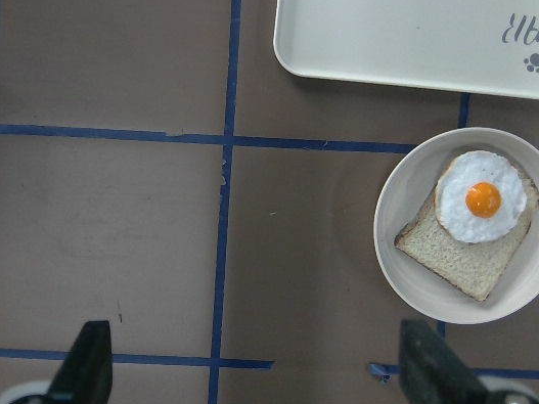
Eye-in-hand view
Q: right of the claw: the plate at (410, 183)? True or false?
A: True
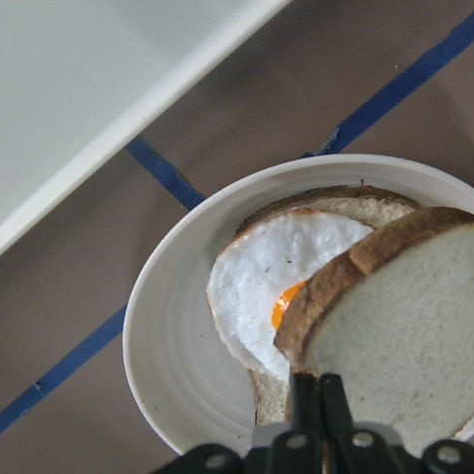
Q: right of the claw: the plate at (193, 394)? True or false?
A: False
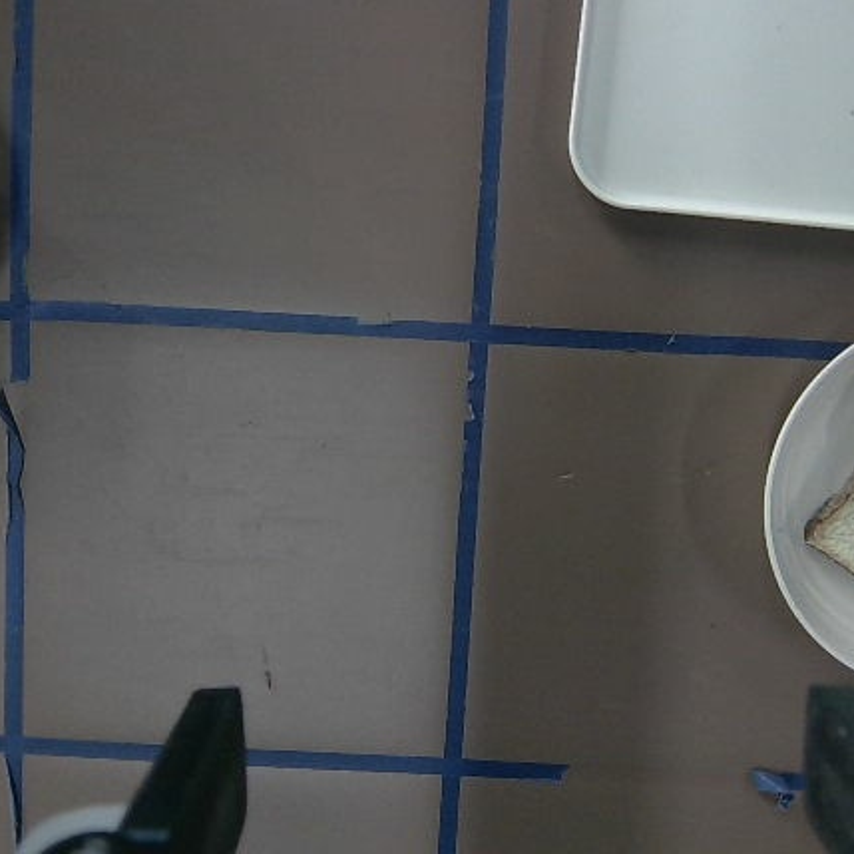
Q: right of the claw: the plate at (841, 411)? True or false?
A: True
